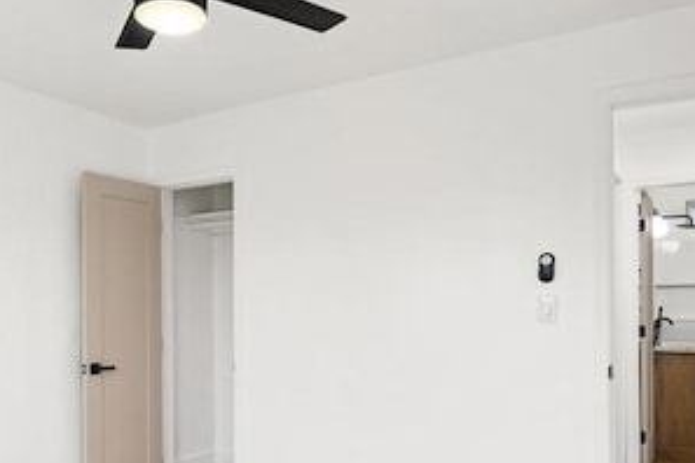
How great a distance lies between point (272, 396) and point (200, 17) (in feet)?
8.73

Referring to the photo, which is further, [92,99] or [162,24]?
[92,99]

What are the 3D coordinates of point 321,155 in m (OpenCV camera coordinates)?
(-0.17, -0.43, 4.18)

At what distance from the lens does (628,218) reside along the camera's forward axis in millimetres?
5573

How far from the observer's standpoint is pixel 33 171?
3975 mm

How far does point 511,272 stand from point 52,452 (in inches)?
112

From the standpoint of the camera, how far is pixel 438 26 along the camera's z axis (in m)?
3.43

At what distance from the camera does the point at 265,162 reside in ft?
14.3

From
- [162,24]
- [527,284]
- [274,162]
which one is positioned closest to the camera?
[162,24]

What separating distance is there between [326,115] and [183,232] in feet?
5.49

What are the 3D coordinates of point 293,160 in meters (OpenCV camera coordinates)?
(-0.35, -0.42, 4.27)

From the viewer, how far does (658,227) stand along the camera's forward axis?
22.3 feet

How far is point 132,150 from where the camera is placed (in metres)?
4.74

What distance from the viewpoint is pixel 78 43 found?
132 inches

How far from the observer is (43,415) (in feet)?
12.6

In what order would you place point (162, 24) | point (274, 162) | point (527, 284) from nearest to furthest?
point (162, 24)
point (527, 284)
point (274, 162)

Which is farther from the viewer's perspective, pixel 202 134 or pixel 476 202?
pixel 202 134

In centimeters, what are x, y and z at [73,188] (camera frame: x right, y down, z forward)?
(-173, -27, 422)

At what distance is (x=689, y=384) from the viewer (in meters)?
6.04

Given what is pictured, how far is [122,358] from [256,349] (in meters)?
0.90

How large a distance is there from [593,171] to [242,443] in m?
2.54

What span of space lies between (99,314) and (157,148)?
1.32m

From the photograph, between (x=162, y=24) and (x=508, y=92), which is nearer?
(x=162, y=24)
